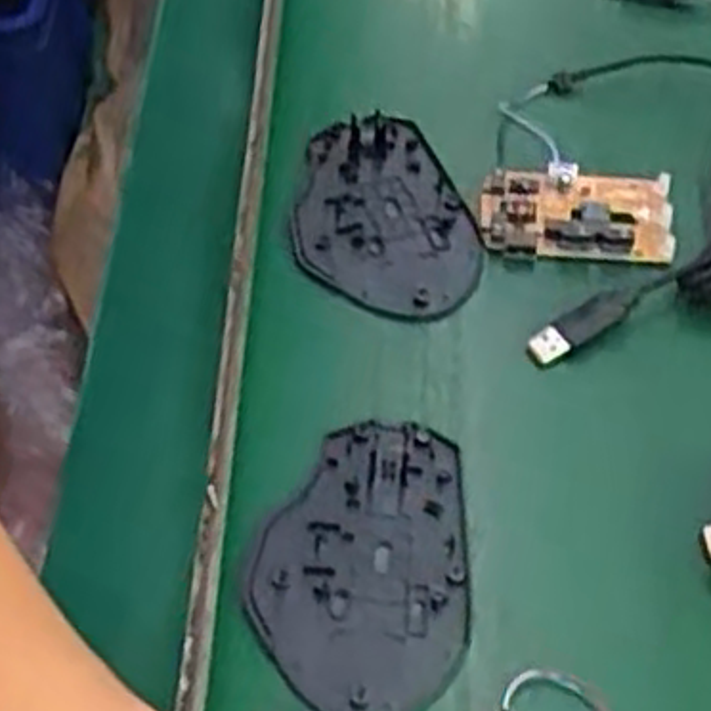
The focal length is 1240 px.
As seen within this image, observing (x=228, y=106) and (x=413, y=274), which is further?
(x=228, y=106)

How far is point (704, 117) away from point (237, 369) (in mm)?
245

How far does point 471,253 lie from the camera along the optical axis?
515mm

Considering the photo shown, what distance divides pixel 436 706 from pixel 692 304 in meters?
0.200

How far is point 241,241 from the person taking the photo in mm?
530

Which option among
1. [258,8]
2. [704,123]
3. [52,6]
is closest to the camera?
[704,123]

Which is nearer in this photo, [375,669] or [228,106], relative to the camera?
[375,669]

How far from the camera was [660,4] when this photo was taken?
628 millimetres

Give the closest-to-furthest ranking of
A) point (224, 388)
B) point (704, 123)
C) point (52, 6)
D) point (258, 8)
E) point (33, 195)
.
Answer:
point (224, 388), point (704, 123), point (258, 8), point (33, 195), point (52, 6)

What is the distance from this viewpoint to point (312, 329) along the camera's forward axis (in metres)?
0.496

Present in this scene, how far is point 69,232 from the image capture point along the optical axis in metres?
1.452

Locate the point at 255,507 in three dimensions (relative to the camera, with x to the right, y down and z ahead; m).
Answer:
(-0.035, 0.054, 0.441)

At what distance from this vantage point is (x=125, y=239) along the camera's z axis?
563 millimetres

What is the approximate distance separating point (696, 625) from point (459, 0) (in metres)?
0.359

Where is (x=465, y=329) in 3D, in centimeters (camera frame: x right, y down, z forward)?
(4.4, -1.0, 49.3)

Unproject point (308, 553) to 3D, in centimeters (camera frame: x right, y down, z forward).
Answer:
(-1.6, 6.8, 42.8)

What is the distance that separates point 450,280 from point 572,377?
0.218 feet

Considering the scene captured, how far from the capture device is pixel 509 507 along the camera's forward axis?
443 mm

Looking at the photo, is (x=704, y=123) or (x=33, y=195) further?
(x=33, y=195)

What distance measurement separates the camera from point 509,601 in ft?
1.395

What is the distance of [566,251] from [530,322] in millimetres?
44

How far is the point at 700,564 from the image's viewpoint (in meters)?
0.433

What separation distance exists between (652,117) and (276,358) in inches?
8.55
